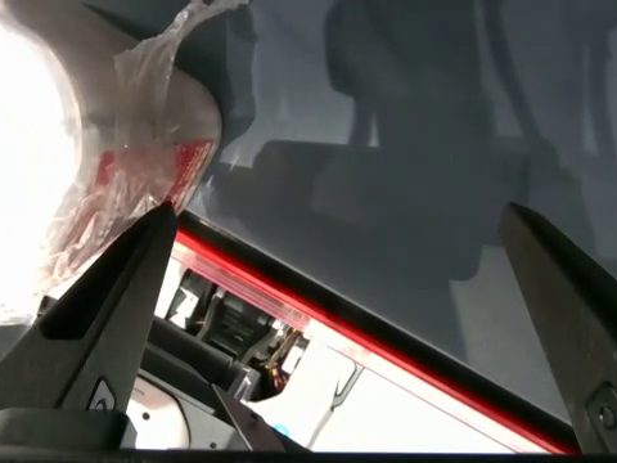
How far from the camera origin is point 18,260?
3.08 inches

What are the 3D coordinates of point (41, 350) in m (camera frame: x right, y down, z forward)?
(-0.047, 0.021, 0.073)

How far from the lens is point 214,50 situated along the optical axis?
5.51 inches

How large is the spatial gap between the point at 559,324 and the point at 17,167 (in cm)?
11.5

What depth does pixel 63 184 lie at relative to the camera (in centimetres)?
7.5

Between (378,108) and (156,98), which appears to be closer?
(156,98)

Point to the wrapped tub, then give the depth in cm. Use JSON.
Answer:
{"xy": [86, 167], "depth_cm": 7.7}

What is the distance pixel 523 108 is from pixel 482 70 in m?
0.017

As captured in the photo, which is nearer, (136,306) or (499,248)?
(136,306)

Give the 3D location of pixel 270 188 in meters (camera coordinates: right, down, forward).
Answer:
(-0.013, -0.015, 0.148)

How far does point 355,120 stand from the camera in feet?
0.453

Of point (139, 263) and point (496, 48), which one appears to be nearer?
point (139, 263)

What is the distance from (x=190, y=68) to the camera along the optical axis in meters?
0.143

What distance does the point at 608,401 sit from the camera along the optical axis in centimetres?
7.9

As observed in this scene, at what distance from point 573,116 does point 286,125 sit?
9.0 centimetres

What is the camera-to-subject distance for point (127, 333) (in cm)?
9.2

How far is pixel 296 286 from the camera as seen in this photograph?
0.519 ft
